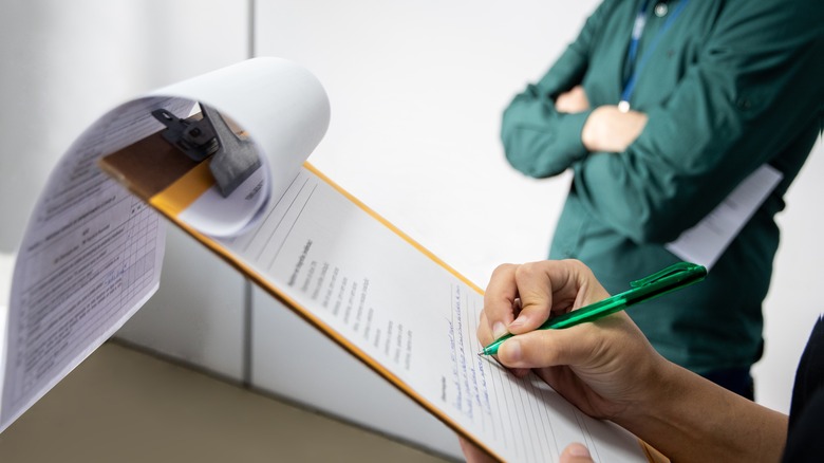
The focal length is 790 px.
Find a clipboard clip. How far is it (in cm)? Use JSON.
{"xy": [211, 145], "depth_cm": 53.2}
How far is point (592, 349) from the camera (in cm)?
60.3
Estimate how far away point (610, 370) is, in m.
0.63
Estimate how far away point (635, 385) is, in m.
0.64
